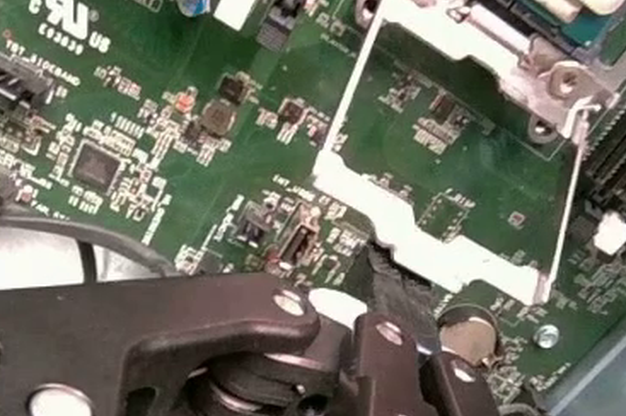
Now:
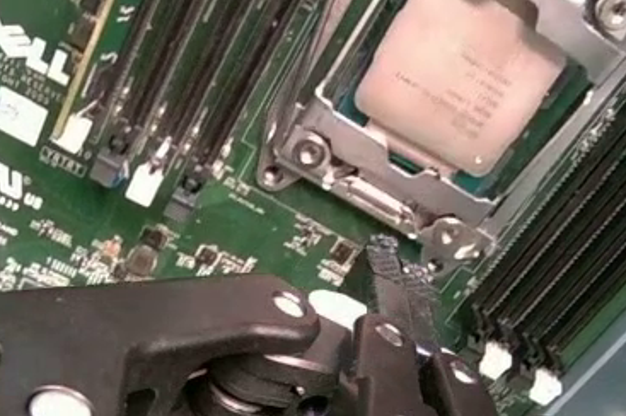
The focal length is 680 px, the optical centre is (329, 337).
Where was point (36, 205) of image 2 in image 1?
[103, 47]
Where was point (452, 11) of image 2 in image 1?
out of view
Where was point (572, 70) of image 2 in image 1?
out of view
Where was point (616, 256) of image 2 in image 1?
out of view
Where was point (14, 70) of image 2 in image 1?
out of view
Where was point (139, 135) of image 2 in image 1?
out of view
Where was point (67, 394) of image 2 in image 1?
on the gripper
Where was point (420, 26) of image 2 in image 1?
out of view
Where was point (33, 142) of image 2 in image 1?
out of view
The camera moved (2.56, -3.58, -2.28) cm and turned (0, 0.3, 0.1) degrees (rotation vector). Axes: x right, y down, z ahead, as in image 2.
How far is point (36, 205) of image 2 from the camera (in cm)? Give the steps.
Same point in image 1: (103, 47)
Lens distortion: small
Without the rotation = (103, 47) rotated by (0, -0.3, -0.1) degrees = (99, 47)
Parallax in y = 47 - 205 = -158 px
Pixels from centre = 47 - 337 = -290 px
Depth = (focal length * move down - pixels from centre * move ahead) / parallax = (680 * (-3.58) - (-290) * (-2.28)) / (-158) = (-2434.4 - 661.2) / (-158) = -3095.6 / (-158) = 19.6 cm
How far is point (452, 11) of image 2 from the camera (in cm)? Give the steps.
Same point in image 1: out of view, so can't triangulate
Estimated depth: about 16.1 cm
